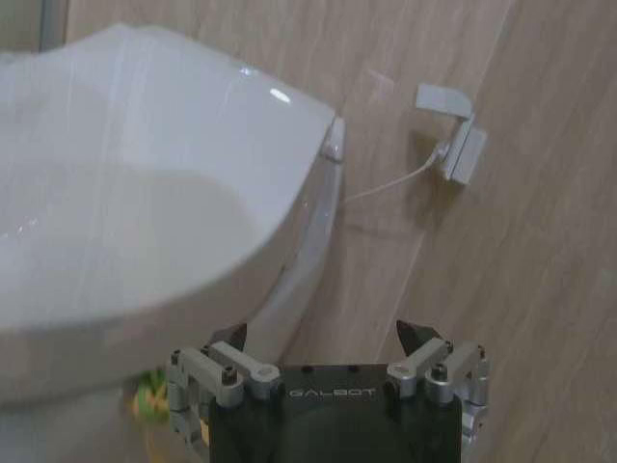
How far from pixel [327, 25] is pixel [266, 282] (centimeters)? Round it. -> 61 cm
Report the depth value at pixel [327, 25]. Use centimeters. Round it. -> 76 cm
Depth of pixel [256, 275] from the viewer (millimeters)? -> 298 mm
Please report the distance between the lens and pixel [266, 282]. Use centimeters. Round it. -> 33 cm
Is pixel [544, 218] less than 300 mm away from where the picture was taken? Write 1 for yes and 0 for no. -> 0
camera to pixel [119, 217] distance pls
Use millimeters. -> 247 mm
